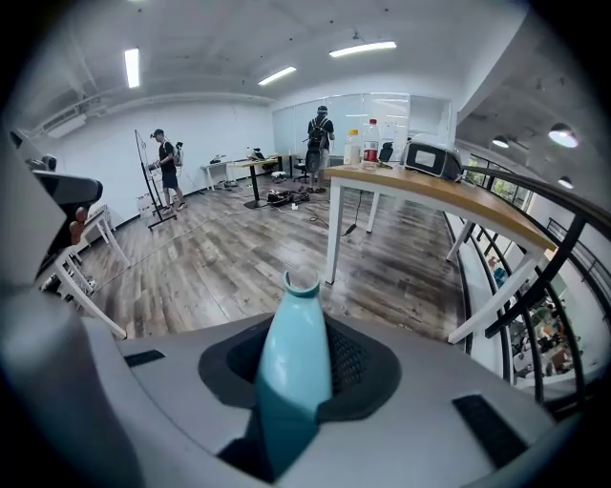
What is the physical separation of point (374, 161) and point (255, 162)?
1792 millimetres

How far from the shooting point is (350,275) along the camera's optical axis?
42.59 inches

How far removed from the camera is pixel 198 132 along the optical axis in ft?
9.73

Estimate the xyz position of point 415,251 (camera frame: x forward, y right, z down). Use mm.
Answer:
(1287, 1147, 88)

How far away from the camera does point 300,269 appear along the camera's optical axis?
1161mm

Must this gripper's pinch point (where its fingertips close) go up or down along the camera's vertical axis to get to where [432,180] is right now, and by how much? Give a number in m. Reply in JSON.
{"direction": "up", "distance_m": 0.341}

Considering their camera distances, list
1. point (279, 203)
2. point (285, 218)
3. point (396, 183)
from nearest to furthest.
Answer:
point (396, 183)
point (285, 218)
point (279, 203)

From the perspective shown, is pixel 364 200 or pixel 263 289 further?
pixel 364 200

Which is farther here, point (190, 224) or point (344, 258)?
point (190, 224)

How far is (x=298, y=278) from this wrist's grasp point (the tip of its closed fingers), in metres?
1.00

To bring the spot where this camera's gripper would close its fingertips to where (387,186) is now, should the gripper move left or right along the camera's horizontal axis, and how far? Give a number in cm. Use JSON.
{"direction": "right", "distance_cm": 31.6}

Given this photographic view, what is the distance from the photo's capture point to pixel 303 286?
1.01 metres

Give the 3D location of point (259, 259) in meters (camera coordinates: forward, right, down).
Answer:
(1.265, -0.413, 0.154)

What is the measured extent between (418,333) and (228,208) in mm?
2941

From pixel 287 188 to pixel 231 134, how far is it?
2862 mm

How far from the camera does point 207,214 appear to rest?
7.314ft

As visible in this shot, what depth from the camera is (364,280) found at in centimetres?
103.8

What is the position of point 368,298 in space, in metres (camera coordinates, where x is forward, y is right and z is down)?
(0.906, 0.437, 0.385)

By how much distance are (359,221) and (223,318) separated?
1778 millimetres

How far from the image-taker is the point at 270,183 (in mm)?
3857

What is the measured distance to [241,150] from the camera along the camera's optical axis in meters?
4.11

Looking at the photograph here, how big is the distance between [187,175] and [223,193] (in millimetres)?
1481

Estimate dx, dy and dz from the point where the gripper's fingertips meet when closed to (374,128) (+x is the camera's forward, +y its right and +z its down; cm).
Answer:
(39.8, 31.5, -56.0)

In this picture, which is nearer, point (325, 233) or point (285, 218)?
point (325, 233)

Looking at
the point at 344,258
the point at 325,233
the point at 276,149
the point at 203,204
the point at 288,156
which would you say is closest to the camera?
the point at 344,258

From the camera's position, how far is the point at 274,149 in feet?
16.00

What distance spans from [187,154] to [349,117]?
4.51 m
